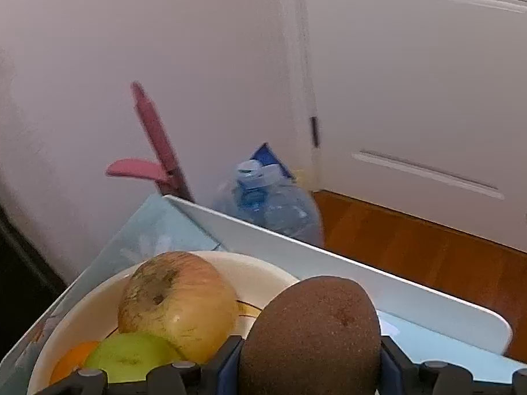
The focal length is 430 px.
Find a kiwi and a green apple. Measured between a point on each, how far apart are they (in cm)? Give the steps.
Kiwi: at (311, 350), depth ≈ 11.7 cm
Green apple: at (126, 357), depth ≈ 17.4 cm
Offset across the image ≈ 8.4 cm
Depth offset = 17.4 − 11.7 = 5.7 cm
Straight-line distance = √(offset across the image² + depth offset²) = √(8.4² + 5.7²) = 10.2 cm
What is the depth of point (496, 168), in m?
1.099
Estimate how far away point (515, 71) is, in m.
0.878
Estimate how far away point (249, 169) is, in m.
0.858
